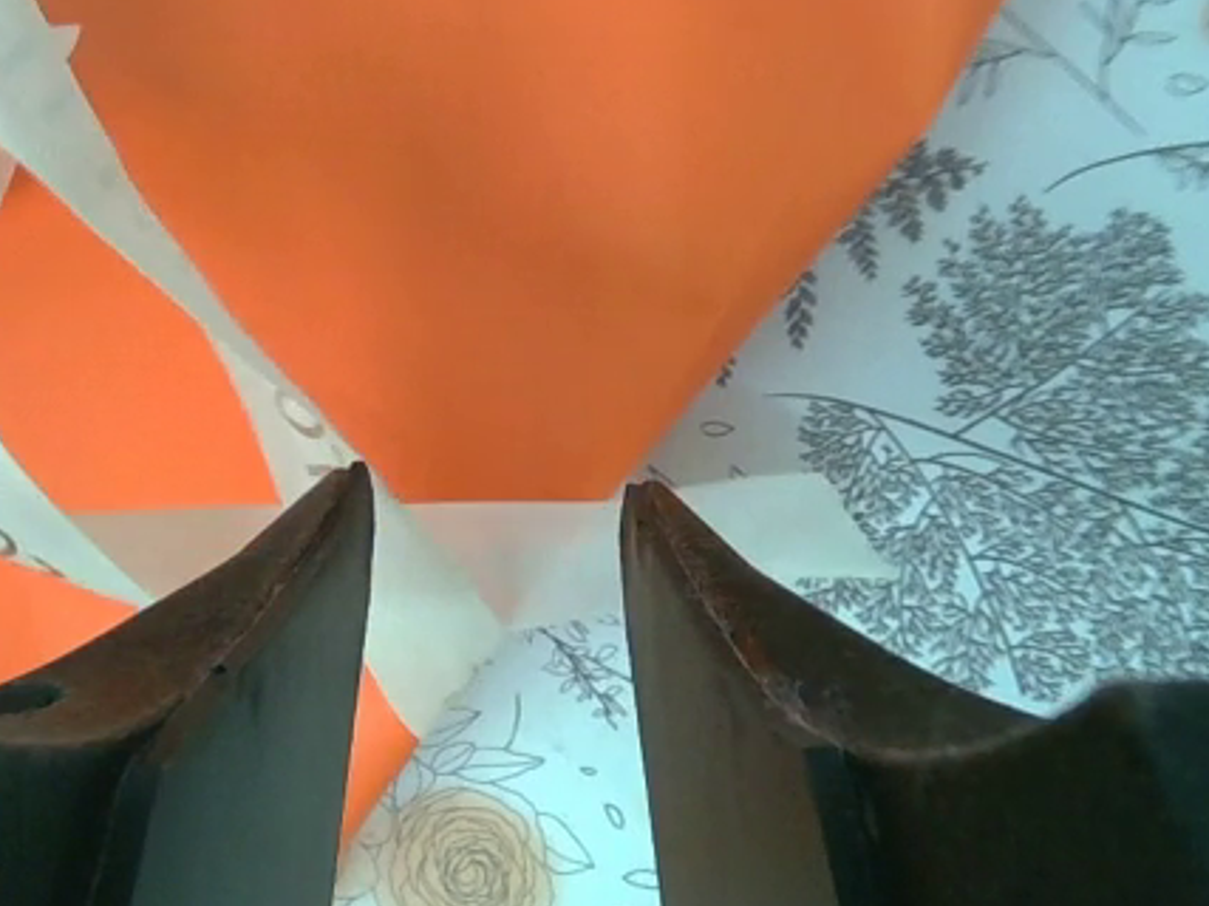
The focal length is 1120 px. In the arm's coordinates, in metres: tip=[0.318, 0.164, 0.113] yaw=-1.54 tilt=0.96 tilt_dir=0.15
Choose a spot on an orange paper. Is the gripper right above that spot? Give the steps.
Orange paper: at (516, 15)
Spot straight below the gripper: (549, 487)
Offset right in the picture ≈ -0.004 m
Offset up in the picture ≈ 0.084 m
Picture right, in the arm's axes = (cos(yaw), sin(yaw)) = (cos(-1.54), sin(-1.54)) = (0.031, -1.000)
Picture up, in the arm's axes = (-sin(yaw), cos(yaw)) = (1.000, 0.031)
Move = offset right * picture right + offset up * picture up = -0.004 * (0.031, -1.000) + 0.084 * (1.000, 0.031) = (0.084, 0.007) m
New position = tip + move = (0.318, 0.164) + (0.084, 0.007) = (0.402, 0.171) m
Distance to move = sqrt(0.084^2 + 0.007^2) = 0.084 m
Lined up (within 0.02 m)? 0.084 >= 0.02, so no
